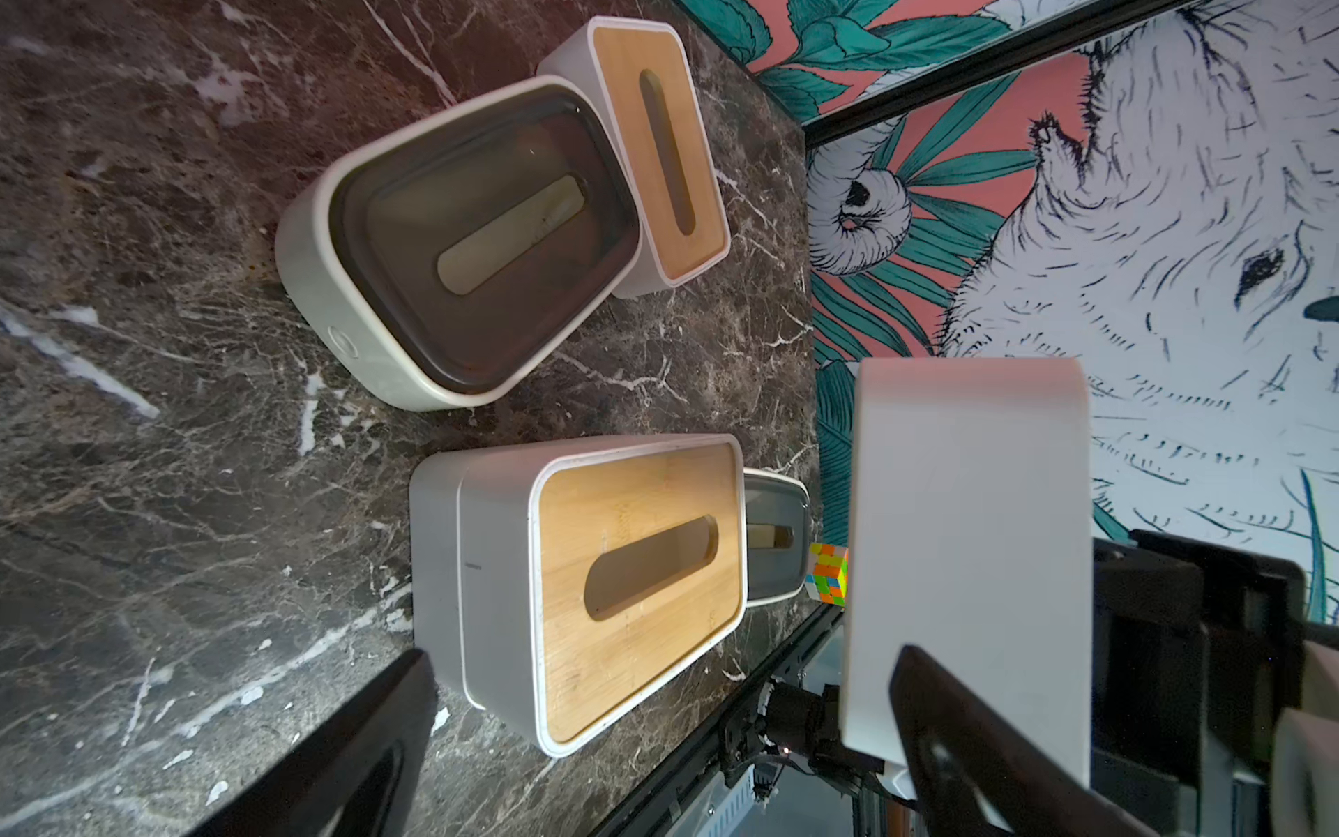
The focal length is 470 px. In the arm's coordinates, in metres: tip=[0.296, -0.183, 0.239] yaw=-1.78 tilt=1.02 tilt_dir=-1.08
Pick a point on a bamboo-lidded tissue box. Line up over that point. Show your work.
Bamboo-lidded tissue box: pixel (583, 570)
Going straight down, the gripper lands at: (311, 548)
Gap right in the picture ≈ 0.074 m
Gap up in the picture ≈ -0.007 m
Picture right, in the arm's axes = (cos(yaw), sin(yaw)) = (cos(-1.78), sin(-1.78)) = (-0.208, -0.978)
Picture up, in the arm's axes = (-sin(yaw), cos(yaw)) = (0.978, -0.208)
Move = gap right × picture right + gap up × picture up = 0.074 × (-0.208, -0.978) + (-0.007) × (0.978, -0.208) = (-0.022, -0.071) m
New position = tip + move = (0.296, -0.183) + (-0.022, -0.071) = (0.274, -0.254) m
Length of the move = √((-0.022)² + (-0.071)²) = 0.074 m
Lined up already (within 0.02 m)? 0.074 ≥ 0.02, so no
